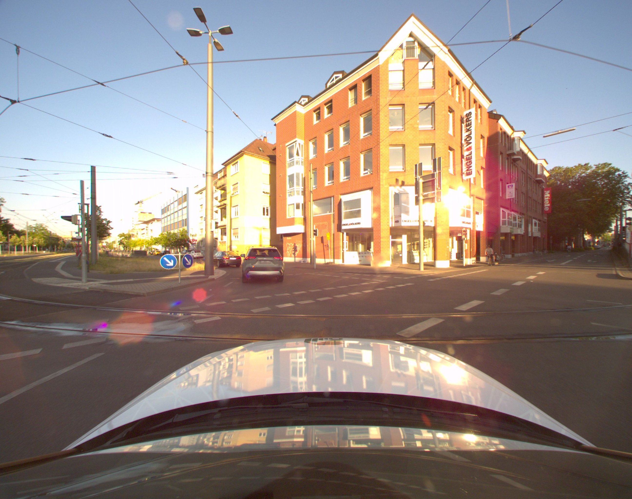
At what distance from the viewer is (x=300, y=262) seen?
2608 cm

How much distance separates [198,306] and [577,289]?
1216 cm

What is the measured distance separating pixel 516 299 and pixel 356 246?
19100mm

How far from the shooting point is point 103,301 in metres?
6.92

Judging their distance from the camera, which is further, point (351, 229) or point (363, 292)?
point (351, 229)

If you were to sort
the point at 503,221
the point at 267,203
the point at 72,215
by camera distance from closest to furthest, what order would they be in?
1. the point at 72,215
2. the point at 503,221
3. the point at 267,203

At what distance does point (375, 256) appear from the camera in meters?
19.5

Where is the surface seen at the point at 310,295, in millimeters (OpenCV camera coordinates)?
(-316, 1497, 7510)

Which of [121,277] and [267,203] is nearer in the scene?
[121,277]

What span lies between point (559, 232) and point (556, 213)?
898 cm

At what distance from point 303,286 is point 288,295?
6.80 ft

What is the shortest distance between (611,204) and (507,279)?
6949 centimetres

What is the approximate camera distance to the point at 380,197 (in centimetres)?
1909

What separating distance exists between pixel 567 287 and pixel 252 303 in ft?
35.6

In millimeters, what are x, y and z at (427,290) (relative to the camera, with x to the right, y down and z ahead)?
(3813, 1485, 8430)

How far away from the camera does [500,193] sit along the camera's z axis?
28.1 metres

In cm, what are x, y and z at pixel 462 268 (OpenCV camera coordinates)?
(1094, 152, 1816)

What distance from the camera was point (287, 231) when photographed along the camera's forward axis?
26.7 metres

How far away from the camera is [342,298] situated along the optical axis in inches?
276

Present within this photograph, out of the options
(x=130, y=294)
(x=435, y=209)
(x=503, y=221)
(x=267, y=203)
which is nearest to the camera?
(x=130, y=294)

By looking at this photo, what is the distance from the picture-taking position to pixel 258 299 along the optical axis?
689cm

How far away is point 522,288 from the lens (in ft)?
27.8

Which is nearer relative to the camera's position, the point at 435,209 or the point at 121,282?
the point at 121,282
